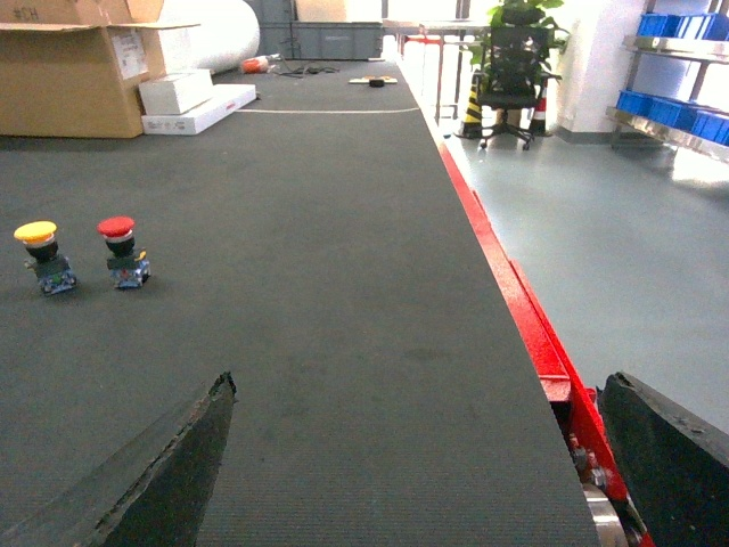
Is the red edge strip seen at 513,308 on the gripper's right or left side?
right

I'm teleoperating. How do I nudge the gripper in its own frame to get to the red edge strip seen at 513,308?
right 14.5 cm, then down 21.3 cm, then forward 35.9 cm

